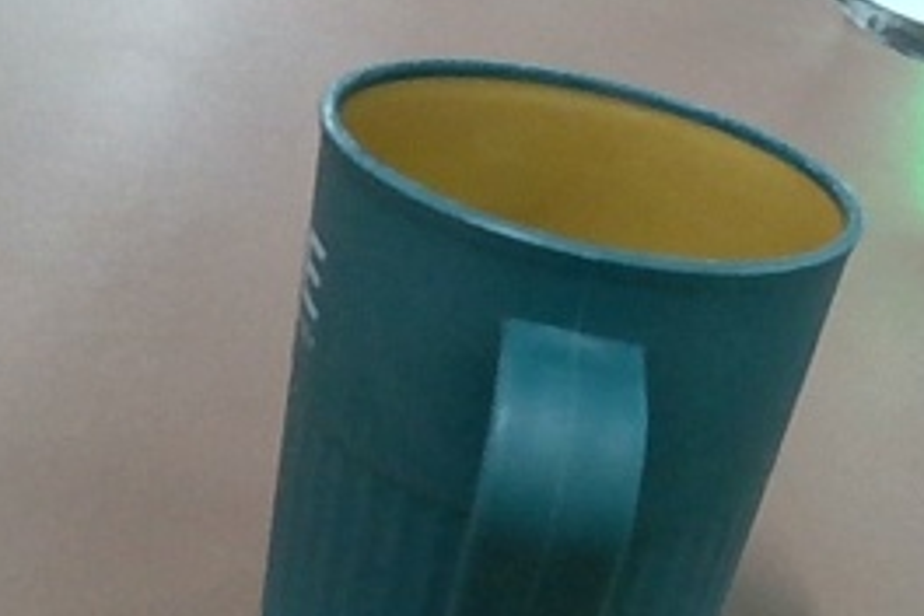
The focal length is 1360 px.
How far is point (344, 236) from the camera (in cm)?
18.0
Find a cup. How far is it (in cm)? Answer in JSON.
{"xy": [572, 274], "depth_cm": 16.2}
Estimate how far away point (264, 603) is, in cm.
22.5
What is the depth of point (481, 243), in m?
0.164
